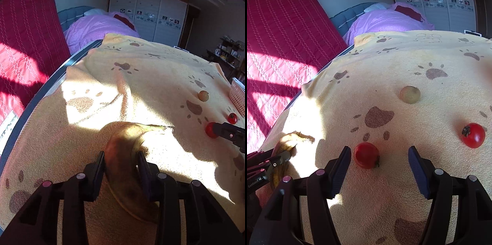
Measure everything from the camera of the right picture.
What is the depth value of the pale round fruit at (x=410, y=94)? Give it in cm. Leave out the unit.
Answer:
16.3
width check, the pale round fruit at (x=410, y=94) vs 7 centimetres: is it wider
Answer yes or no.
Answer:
no
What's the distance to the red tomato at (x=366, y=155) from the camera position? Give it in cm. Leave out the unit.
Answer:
12.2
